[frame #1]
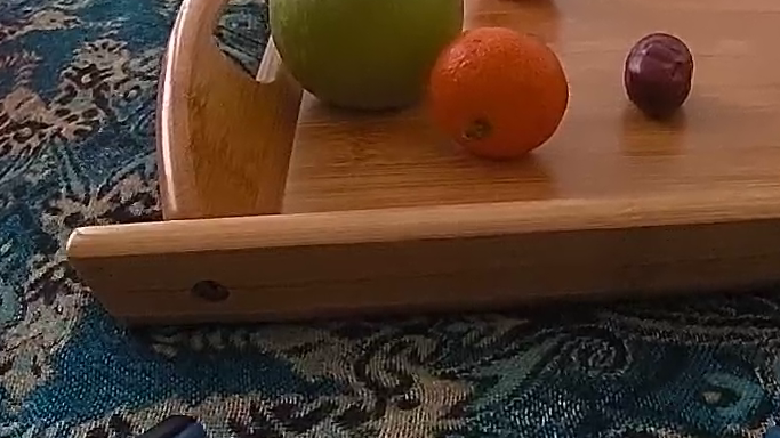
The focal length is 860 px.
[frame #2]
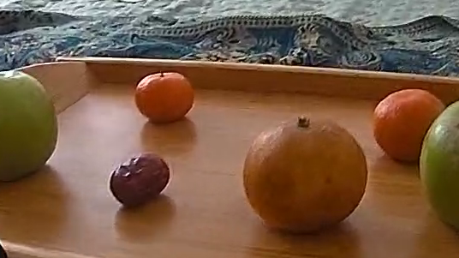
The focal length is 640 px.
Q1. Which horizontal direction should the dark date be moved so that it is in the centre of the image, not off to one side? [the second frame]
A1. right

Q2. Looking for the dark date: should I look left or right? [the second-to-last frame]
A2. right

